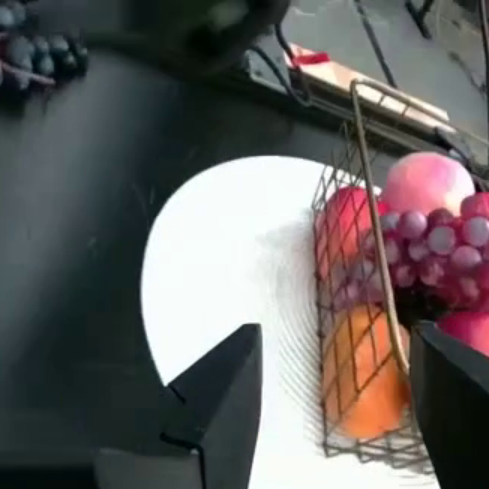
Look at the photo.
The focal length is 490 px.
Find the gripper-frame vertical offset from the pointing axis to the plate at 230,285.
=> Down by 8.2 cm.
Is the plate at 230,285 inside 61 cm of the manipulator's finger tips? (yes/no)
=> Yes.
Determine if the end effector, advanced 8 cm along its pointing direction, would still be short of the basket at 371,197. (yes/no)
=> Yes.
